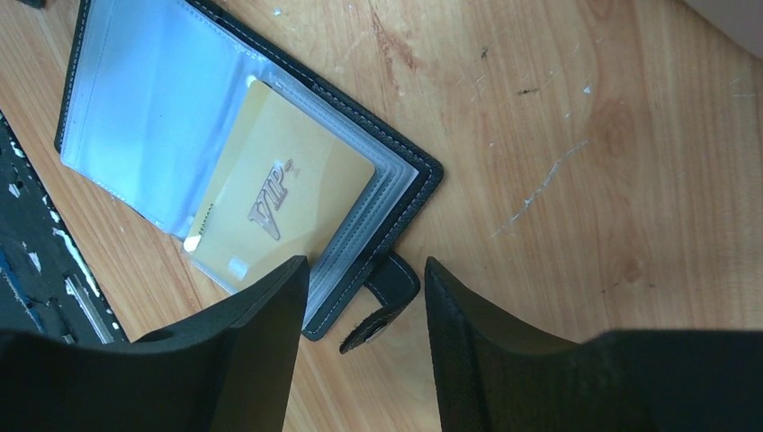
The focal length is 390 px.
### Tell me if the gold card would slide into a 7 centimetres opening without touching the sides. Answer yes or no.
yes

